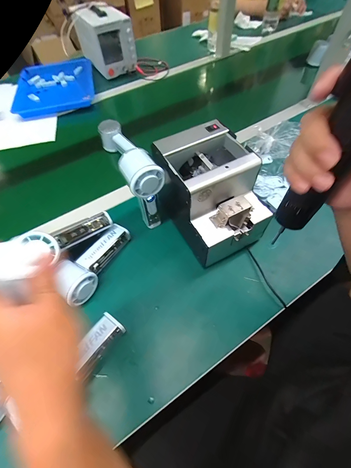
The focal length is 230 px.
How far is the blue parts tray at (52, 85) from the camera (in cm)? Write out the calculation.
Edge pixels: (12, 102), (94, 88)
Real size ≈ 28.3 cm
Size in the image = √((94 - 12)² + (102 - 88)²) = 83 px
Distance from the camera = focal length × real size / size in the image = 230 × 28.3 / 83 = 78.4 cm
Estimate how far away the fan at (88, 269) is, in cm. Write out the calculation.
Edge pixels: (118, 225), (67, 301)
Real size ≈ 15.8 cm
Size in the image = √((118 - 67)² + (301 - 225)²) = 92 px
Distance from the camera = focal length × real size / size in the image = 230 × 15.8 / 92 = 39.5 cm
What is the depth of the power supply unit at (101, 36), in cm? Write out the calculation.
Edge pixels: (93, 2), (118, 77)
Real size ≈ 26.8 cm
Size in the image = √((118 - 93)² + (77 - 2)²) = 79 px
Distance from the camera = focal length × real size / size in the image = 230 × 26.8 / 79 = 78.0 cm
